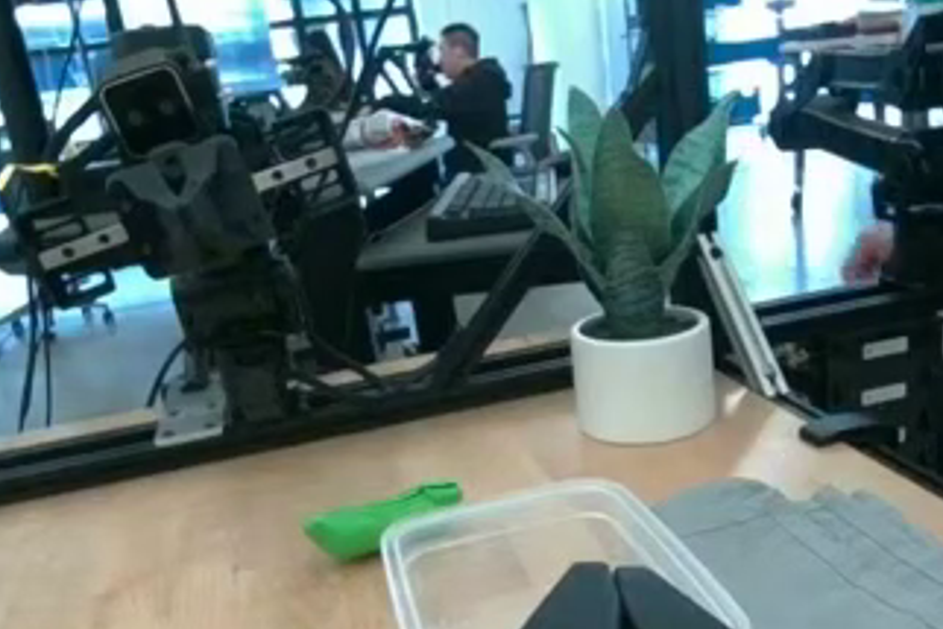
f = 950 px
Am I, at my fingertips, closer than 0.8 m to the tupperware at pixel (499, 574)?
yes
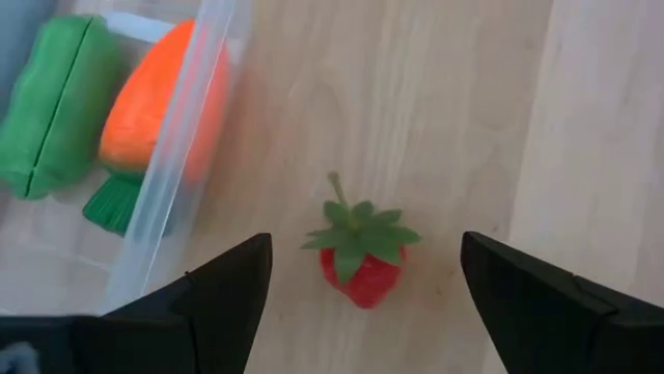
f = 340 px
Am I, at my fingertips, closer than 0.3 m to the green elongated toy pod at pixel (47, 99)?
yes
